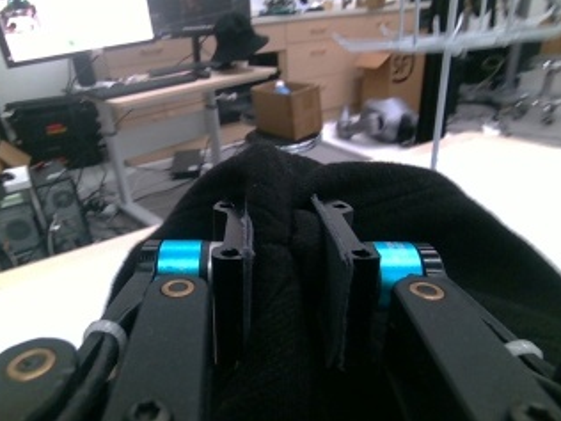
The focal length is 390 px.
d_depth(the surface at <158, 210>, the surface at <400, 352>) (meters)	1.85
distant one of the surface at <34, 180>, the surface at <528, 349>	surface at <34, 180>
lens-to-surface at <43, 18> distance (meters)	1.35
farther from viewpoint the surface at <174, 375> vs the surface at <203, 43>	surface at <203, 43>
